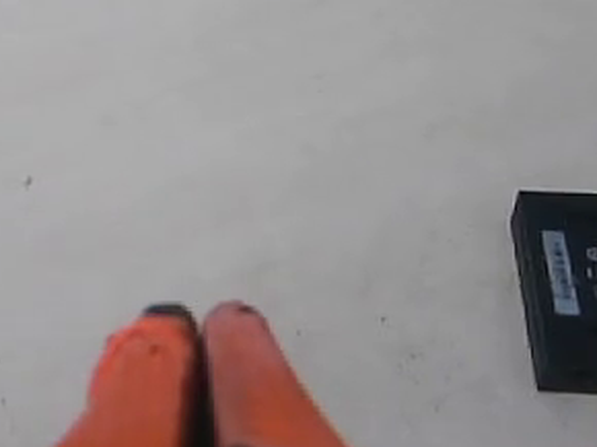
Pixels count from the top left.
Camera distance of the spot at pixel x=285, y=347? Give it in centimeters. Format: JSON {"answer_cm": 43}
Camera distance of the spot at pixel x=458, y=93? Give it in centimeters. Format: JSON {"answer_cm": 52}
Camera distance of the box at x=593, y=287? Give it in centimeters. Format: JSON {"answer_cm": 42}
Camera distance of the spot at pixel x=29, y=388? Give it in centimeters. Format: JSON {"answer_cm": 42}
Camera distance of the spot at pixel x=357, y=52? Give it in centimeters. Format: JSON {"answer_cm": 54}
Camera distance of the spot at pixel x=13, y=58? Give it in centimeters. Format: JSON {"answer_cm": 53}
